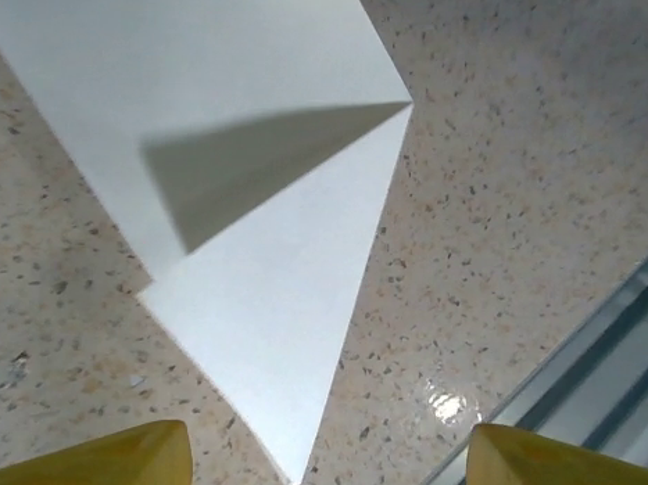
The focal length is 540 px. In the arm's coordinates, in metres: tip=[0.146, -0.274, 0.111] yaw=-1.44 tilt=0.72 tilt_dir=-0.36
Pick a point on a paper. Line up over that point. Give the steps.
Paper: pixel (224, 94)
Going straight down, the gripper lands at: (217, 394)
Error right in the image ≈ -0.010 m
Error up in the image ≈ 0.088 m
Image right, in the arm's axes = (cos(yaw), sin(yaw)) = (cos(-1.44), sin(-1.44)) = (0.130, -0.991)
Image up, in the arm's axes = (-sin(yaw), cos(yaw)) = (0.991, 0.130)
Move = error right × image right + error up × image up = -0.010 × (0.130, -0.991) + 0.088 × (0.991, 0.130) = (0.086, 0.021) m
Target = tip + move = (0.146, -0.274) + (0.086, 0.021) = (0.232, -0.253) m
Length of the move = √(0.086² + 0.021²) = 0.089 m
Already lined up (within 0.02 m)? 0.089 ≥ 0.02, so no
